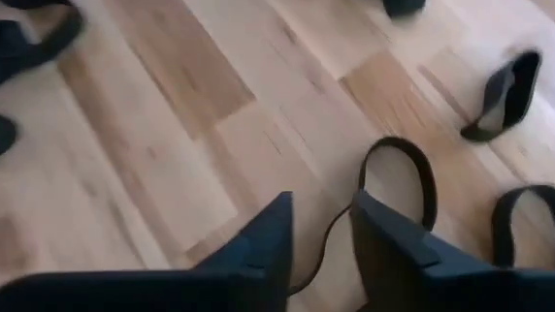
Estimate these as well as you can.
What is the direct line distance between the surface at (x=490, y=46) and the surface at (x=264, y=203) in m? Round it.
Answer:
0.16 metres
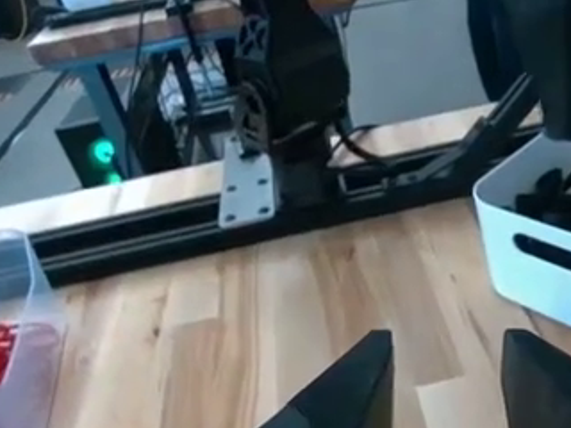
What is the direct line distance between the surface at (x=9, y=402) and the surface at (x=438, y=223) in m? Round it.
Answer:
0.33 metres
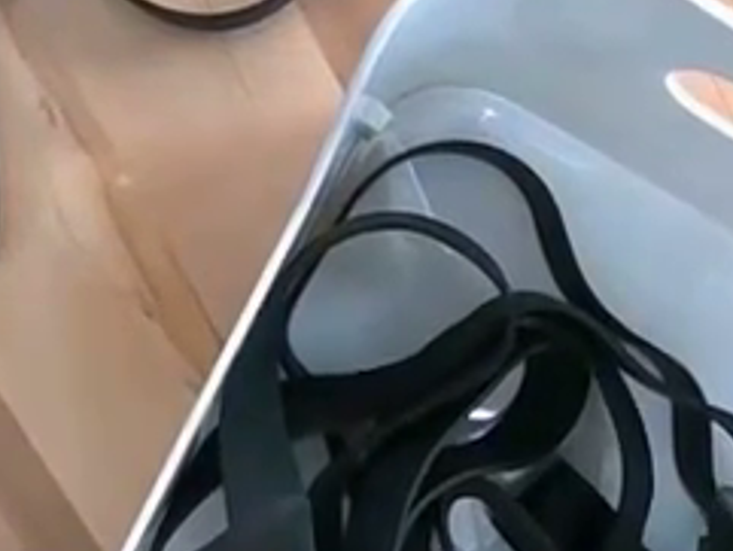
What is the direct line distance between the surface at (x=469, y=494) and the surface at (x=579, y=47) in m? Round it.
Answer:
0.08 metres
